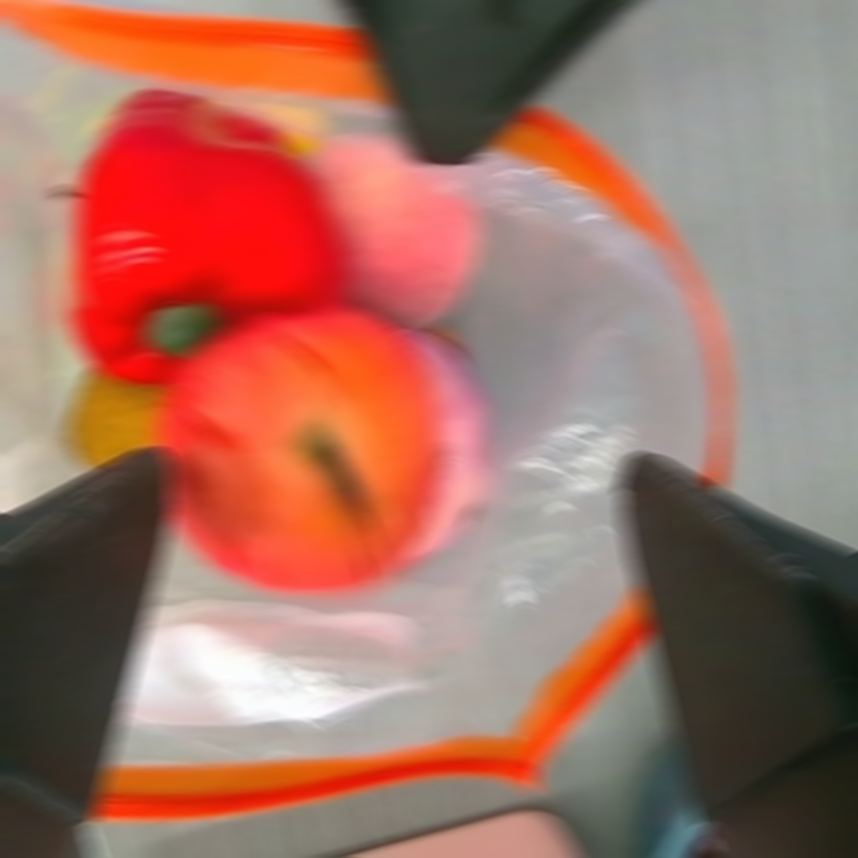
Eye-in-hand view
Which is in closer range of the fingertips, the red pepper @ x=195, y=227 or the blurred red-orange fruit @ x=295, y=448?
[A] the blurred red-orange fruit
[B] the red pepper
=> [A] the blurred red-orange fruit
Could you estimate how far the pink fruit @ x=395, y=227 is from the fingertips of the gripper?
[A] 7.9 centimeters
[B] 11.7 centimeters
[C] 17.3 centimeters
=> [B] 11.7 centimeters
